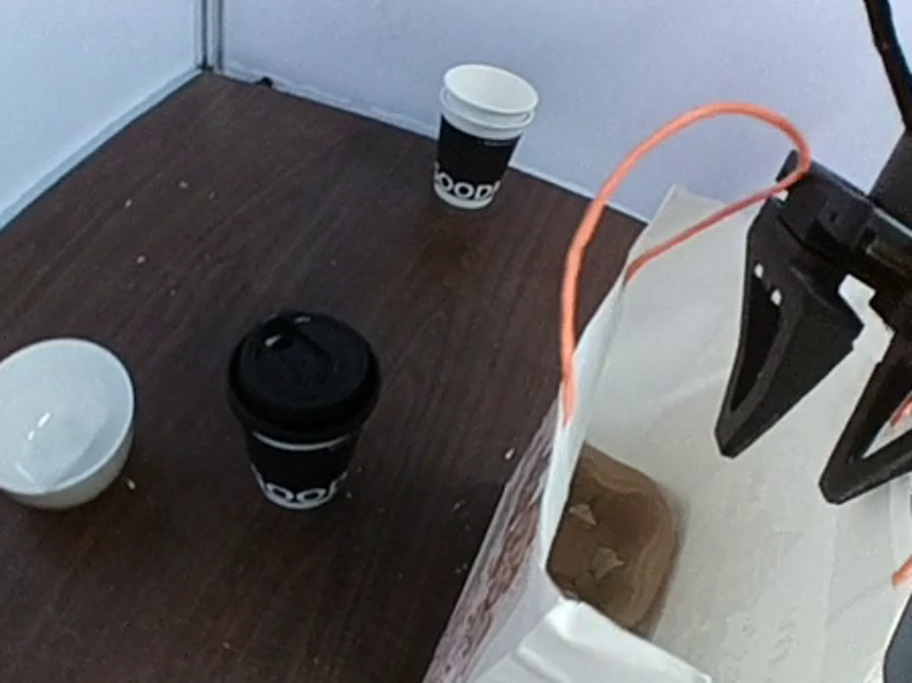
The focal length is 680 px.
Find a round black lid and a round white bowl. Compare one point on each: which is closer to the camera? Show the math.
Round black lid: at (305, 371), depth ≈ 36.5 cm
Round white bowl: at (51, 412), depth ≈ 42.2 cm
Compare the depths: 36.5 < 42.2
Closer: round black lid
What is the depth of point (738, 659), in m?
0.28
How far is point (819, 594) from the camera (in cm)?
23.9
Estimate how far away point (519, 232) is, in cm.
65.9
